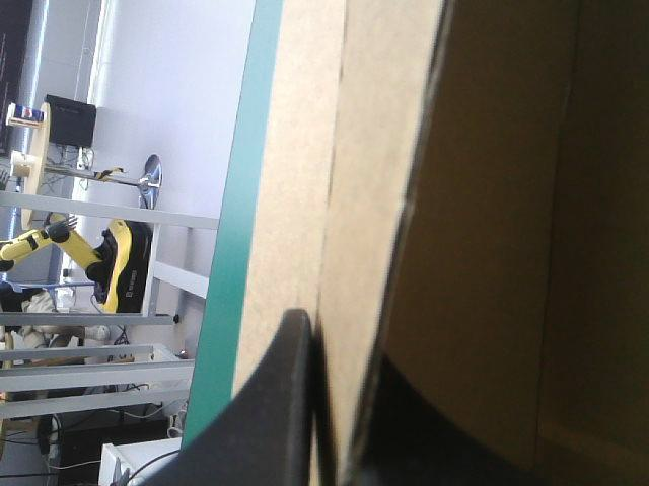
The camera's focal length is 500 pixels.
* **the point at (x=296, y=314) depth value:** 0.4 feet.
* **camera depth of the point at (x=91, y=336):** 7.0 feet.
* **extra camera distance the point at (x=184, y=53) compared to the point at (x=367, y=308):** 6.8 feet.
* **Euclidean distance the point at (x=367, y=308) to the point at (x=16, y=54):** 11.8 feet.
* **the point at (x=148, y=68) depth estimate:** 8.1 feet.
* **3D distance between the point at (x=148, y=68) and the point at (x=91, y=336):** 4.2 feet.
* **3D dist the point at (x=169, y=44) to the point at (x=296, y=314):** 8.0 feet.
